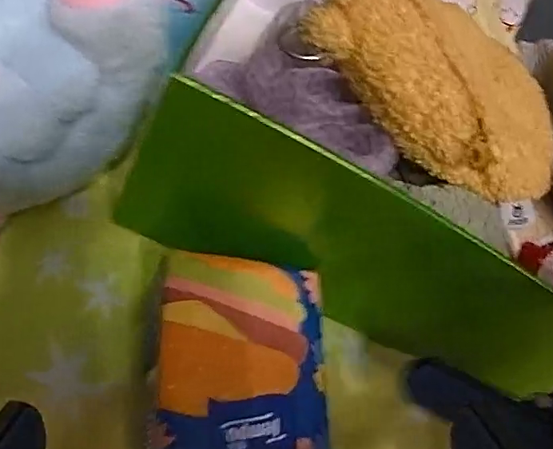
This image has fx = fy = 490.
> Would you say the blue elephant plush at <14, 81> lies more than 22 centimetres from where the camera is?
No.
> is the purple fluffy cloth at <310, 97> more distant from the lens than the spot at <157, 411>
Yes.
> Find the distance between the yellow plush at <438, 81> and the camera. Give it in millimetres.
About 151 millimetres.
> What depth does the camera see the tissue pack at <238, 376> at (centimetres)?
About 12.5 centimetres.
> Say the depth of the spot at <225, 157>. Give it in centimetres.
About 13.0 centimetres.
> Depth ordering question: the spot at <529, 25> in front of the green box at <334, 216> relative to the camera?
No.
